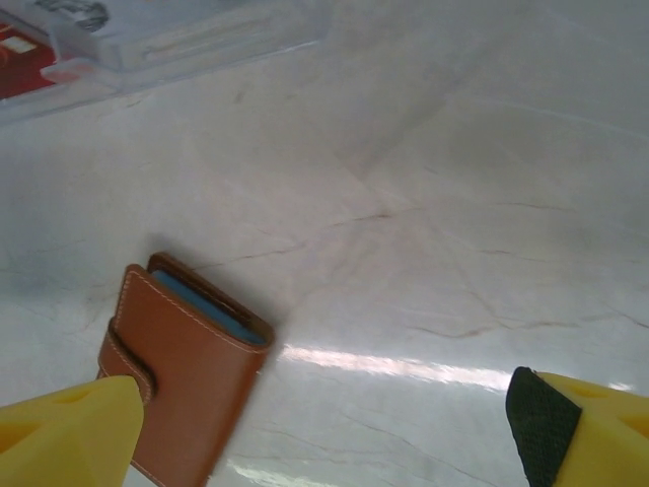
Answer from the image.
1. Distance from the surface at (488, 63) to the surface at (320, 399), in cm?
Looks like 14.6 centimetres.
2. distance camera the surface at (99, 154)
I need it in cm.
Roughly 19.6 centimetres.
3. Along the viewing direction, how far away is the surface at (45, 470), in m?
The depth is 0.063 metres.
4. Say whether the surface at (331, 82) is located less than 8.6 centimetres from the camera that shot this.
No.
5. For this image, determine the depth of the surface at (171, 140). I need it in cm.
Close to 17.8 centimetres.
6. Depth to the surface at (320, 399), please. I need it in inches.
It's 6.9 inches away.
